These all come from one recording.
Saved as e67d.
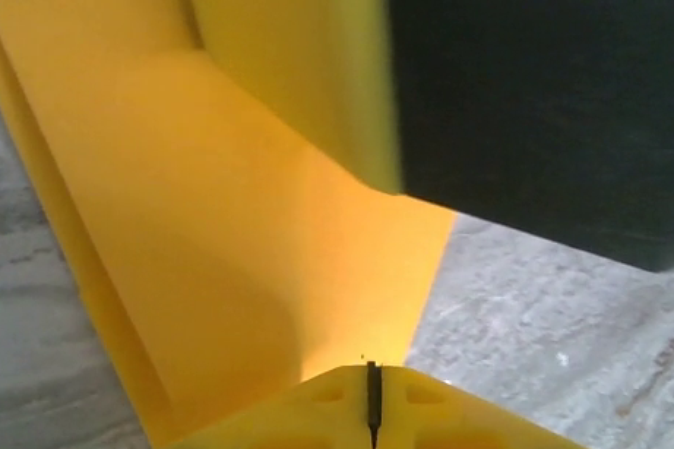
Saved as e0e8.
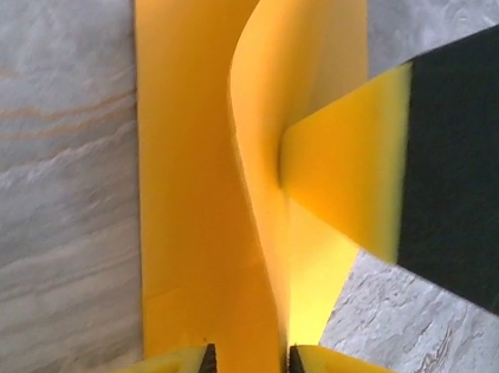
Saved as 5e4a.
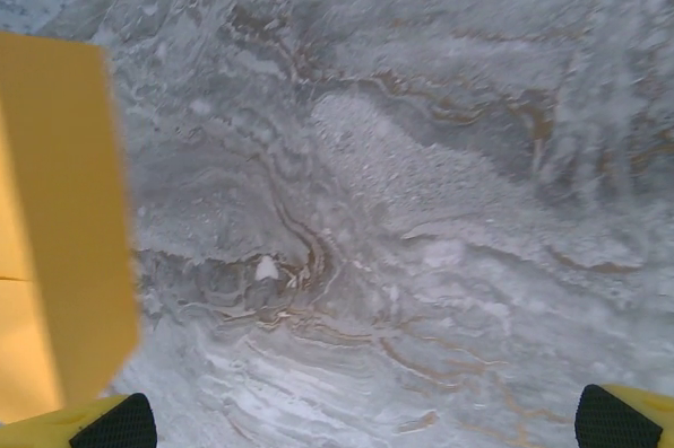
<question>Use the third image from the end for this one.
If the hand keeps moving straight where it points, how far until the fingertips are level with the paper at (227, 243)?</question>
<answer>1.2 cm.</answer>
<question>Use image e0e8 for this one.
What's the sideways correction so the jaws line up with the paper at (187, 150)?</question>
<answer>Probably 1.5 cm to the left.</answer>
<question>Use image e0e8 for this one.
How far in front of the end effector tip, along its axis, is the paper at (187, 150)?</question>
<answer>Approx. 2.9 cm.</answer>
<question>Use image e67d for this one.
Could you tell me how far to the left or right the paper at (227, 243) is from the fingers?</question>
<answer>Roughly 2.4 cm to the left for the paper at (227, 243).</answer>
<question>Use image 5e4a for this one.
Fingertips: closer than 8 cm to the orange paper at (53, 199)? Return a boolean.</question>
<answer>false</answer>
